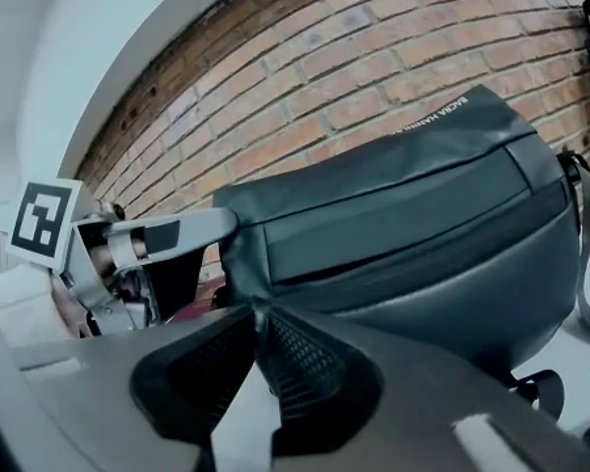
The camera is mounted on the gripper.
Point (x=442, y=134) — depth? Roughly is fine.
Close to 127 millimeters.

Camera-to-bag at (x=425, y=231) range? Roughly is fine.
The depth is 119 millimeters.

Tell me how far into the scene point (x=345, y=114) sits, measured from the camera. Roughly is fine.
Estimated at 333 millimeters.

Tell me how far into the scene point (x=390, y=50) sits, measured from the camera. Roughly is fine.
Looks like 266 millimeters.

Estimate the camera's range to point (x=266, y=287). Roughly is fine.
Looks like 150 millimeters.

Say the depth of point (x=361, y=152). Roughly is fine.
It's about 157 millimeters away.

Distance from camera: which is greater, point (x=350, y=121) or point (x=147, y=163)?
Point (x=147, y=163) is farther.

